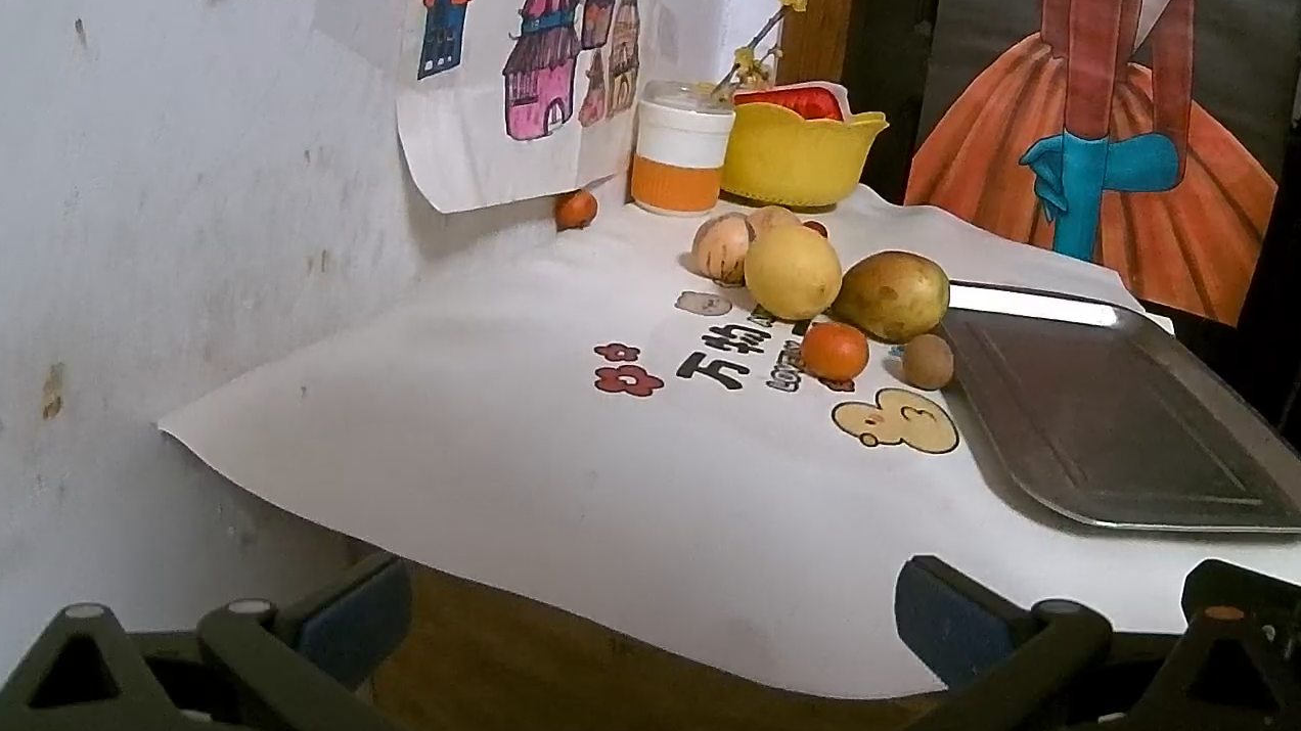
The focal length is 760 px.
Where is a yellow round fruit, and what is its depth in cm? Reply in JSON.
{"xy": [791, 271], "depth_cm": 41.1}
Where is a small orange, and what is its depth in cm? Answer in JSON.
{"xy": [837, 349], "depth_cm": 35.8}
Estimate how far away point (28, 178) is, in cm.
16.9
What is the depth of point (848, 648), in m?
0.197
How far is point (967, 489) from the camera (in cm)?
28.3
